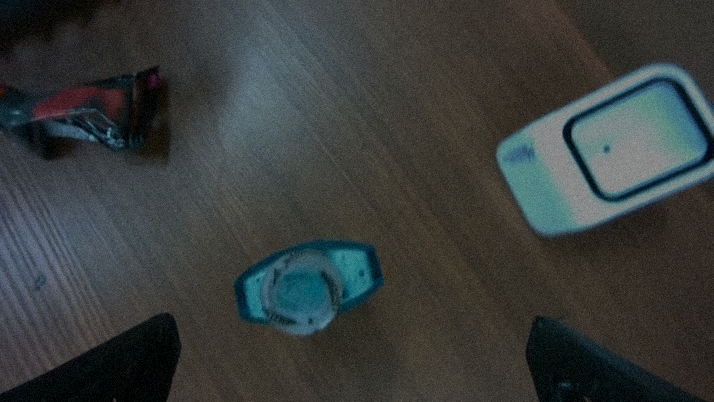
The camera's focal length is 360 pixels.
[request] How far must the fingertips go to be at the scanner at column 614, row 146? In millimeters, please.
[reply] 267
